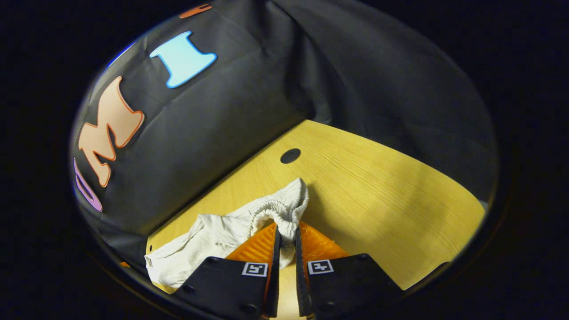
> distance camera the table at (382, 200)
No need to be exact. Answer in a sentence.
The table at (382, 200) appears at a camera distance of 16 centimetres.
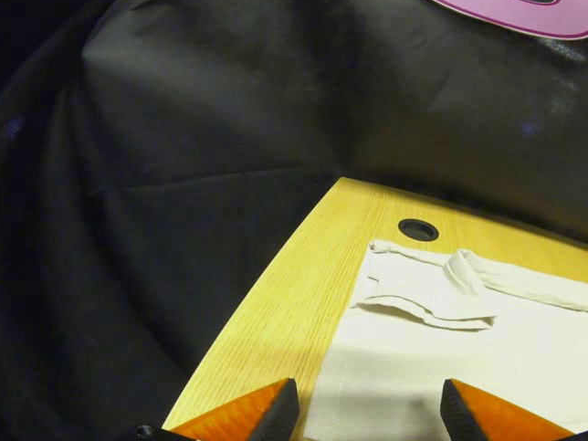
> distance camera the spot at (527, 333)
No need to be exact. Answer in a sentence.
The spot at (527, 333) appears at a camera distance of 19 centimetres.
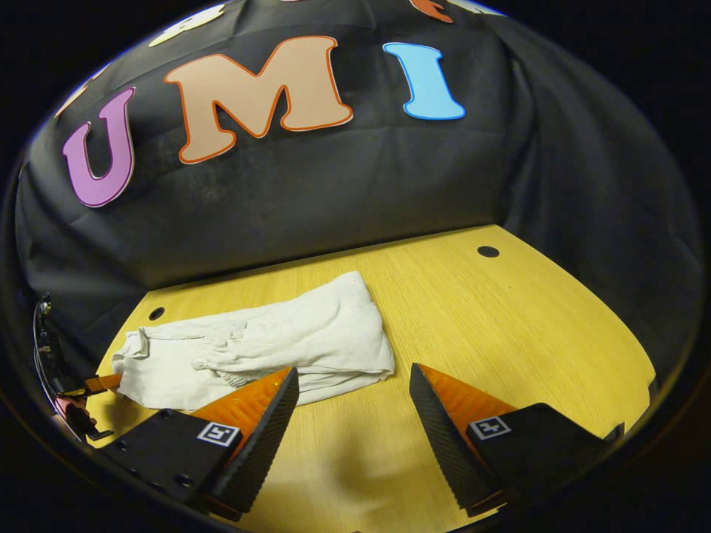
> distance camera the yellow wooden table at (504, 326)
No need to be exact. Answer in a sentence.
The yellow wooden table at (504, 326) appears at a camera distance of 32 centimetres.
